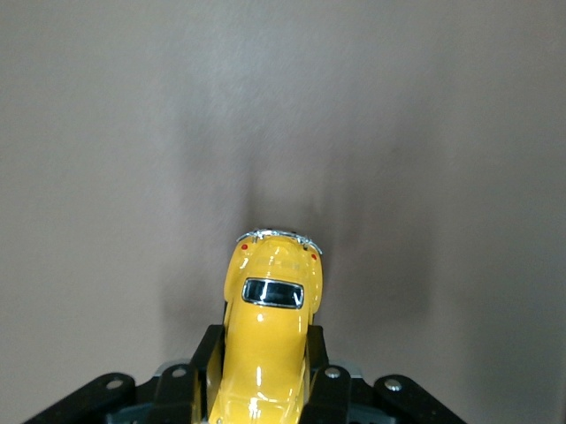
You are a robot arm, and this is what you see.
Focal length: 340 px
**At which pixel can you see the car, and how far away, in cm?**
<271, 336>, 14.3 centimetres

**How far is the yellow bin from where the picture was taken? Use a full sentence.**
This photo doesn't show any yellow bin.

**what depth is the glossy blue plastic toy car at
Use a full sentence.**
The camera can't see the glossy blue plastic toy car from here.

